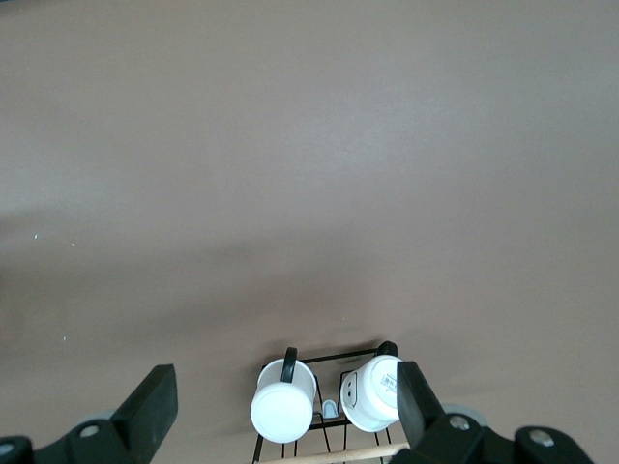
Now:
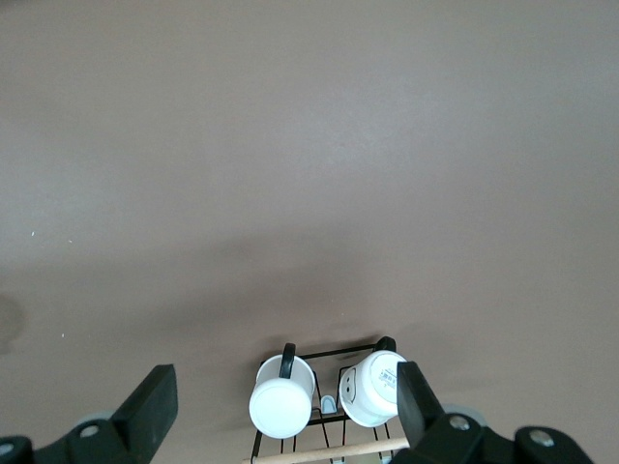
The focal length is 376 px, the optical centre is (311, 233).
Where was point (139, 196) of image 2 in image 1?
[142, 200]
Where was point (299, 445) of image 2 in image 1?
[300, 449]
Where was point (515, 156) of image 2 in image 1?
[517, 161]
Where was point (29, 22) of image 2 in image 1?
[35, 27]
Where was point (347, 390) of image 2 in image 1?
[349, 394]
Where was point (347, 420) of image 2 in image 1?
[348, 424]
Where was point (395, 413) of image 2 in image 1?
[396, 418]
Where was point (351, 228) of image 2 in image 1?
[353, 233]
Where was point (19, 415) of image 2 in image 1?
[20, 418]
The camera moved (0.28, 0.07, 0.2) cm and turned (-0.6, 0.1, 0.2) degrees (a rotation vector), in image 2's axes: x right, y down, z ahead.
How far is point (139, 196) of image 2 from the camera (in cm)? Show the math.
In image 1: (142, 200)
Lens distortion: small
With the camera's turn undone = (142, 200) rotated by (0.6, -0.1, -0.2) degrees = (141, 197)
Parallax in x = 141 - 139 = 2 px, too small to triangulate
Depth: about 62.1 cm
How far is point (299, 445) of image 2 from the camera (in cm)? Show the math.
In image 1: (300, 449)
Lens distortion: small
With the camera's turn undone = (300, 449) rotated by (0.6, -0.1, -0.2) degrees = (300, 444)
Parallax in x = 300 - 299 = 1 px, too small to triangulate
Depth: about 67.6 cm
